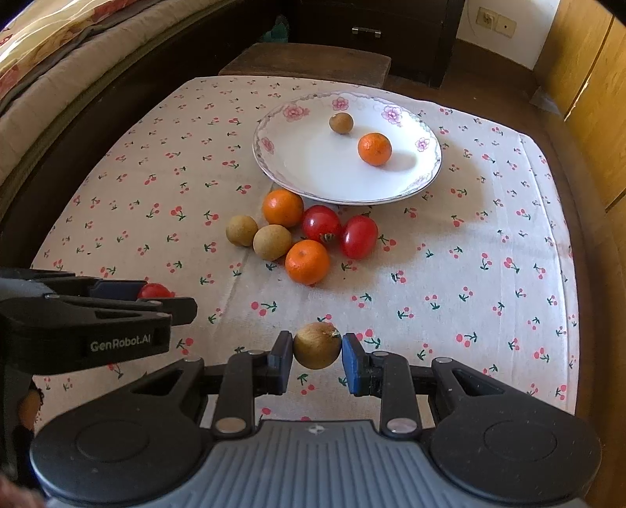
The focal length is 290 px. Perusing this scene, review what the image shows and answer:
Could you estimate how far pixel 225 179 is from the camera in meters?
0.273

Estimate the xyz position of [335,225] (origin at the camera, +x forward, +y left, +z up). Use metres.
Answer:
(0.220, -0.015, 0.035)

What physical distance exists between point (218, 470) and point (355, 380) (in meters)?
0.064

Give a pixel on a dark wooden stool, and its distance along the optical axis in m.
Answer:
(309,63), 0.396 m

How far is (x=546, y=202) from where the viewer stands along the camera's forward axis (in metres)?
0.262

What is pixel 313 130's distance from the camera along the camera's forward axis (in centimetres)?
29.8

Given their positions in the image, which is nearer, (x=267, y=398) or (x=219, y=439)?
(x=219, y=439)

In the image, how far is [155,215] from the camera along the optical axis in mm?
253

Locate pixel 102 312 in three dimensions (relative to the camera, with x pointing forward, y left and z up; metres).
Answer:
(0.105, 0.096, -0.019)

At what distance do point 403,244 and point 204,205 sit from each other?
0.185 meters

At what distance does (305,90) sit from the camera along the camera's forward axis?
1.162ft

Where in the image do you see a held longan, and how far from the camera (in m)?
(317, 345), 0.138 m

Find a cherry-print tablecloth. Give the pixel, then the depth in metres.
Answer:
(489, 274), 0.225 metres

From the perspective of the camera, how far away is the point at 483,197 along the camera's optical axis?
0.867 feet

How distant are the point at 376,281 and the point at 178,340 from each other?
0.162m

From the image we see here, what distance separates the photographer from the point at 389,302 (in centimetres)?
21.7

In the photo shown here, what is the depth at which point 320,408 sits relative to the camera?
183 mm

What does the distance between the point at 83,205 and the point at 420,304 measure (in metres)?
0.372

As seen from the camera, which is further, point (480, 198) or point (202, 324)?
point (480, 198)

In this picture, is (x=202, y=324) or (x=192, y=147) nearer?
(x=202, y=324)
